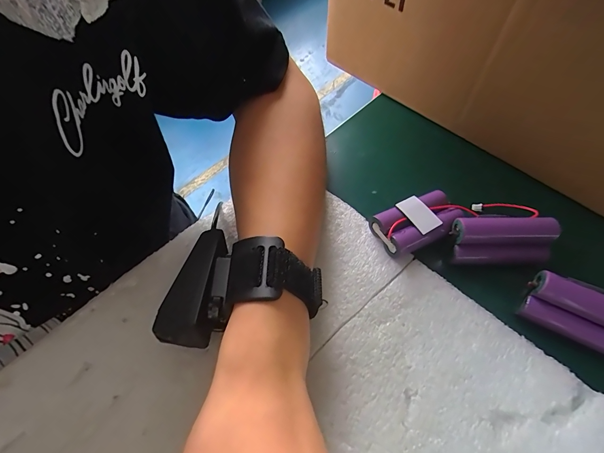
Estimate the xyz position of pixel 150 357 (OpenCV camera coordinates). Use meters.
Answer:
(-0.096, 0.083, 0.202)

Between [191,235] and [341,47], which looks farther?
[341,47]

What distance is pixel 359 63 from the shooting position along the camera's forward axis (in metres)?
0.331

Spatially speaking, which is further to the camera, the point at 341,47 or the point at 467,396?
the point at 341,47

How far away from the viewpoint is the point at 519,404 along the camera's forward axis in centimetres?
18.0

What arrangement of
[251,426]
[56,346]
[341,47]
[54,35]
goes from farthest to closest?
[341,47] > [56,346] > [54,35] > [251,426]

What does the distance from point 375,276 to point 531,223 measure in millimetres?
114

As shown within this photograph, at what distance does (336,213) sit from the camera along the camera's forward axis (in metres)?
0.252

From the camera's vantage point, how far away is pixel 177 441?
0.591 ft

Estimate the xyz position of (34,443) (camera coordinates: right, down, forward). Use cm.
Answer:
(-14.9, 12.1, 17.7)

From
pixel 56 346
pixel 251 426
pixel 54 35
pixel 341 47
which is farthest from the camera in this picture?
pixel 341 47

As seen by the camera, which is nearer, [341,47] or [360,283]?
[360,283]

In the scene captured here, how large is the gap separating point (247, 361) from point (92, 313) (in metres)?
0.140

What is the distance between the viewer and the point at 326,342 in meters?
0.202

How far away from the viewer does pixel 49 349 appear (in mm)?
203

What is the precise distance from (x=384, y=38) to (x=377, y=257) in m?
0.210

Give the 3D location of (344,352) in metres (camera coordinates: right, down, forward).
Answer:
(0.027, 0.079, 0.199)

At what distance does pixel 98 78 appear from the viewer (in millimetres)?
195

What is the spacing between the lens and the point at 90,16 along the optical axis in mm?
141

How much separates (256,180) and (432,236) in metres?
0.134

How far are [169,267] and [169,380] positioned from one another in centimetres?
7.6

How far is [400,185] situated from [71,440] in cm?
37.8

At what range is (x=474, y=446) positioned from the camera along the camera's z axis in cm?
17.3
